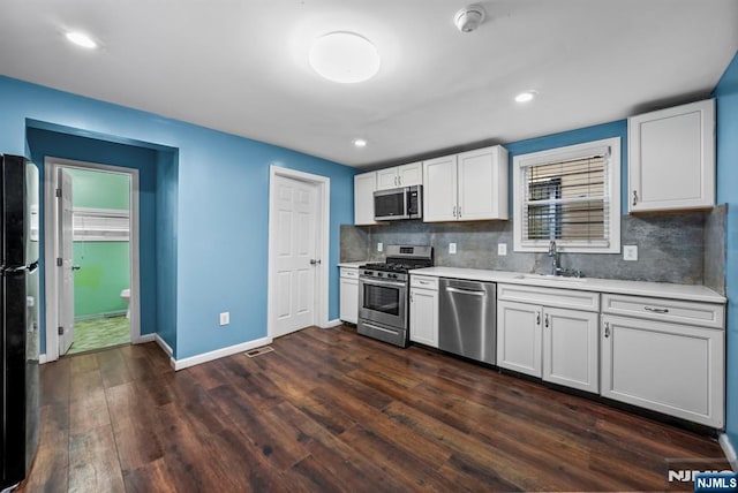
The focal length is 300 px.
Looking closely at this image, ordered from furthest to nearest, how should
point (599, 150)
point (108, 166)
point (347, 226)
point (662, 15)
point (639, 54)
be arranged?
1. point (347, 226)
2. point (108, 166)
3. point (599, 150)
4. point (639, 54)
5. point (662, 15)

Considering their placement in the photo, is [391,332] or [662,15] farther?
[391,332]

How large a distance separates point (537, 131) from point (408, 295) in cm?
220

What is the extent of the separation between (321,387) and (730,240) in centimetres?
298

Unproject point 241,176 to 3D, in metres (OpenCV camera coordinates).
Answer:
(-1.42, -0.78, 3.28)

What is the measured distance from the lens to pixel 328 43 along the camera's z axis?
1.55 meters

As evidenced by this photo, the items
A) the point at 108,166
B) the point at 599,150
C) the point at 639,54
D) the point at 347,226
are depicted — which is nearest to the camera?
the point at 639,54

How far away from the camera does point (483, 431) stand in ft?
6.44

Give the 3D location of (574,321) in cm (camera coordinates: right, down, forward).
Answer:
(167, 61, 240)

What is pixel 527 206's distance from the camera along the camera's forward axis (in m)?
3.23

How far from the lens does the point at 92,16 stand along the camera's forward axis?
1.49 m

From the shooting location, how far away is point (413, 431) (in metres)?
1.97

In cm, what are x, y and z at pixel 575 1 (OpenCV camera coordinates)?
(97, -114, 138)

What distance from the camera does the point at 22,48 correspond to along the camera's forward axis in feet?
5.72

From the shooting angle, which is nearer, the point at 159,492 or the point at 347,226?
the point at 159,492

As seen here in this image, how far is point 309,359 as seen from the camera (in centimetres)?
310

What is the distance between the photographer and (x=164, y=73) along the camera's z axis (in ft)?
6.58

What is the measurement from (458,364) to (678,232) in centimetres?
219

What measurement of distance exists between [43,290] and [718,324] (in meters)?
5.56

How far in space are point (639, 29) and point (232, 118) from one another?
295cm

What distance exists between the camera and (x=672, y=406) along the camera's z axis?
2.01m

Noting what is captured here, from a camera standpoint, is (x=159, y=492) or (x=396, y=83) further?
(x=396, y=83)

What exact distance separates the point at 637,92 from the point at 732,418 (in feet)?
7.21
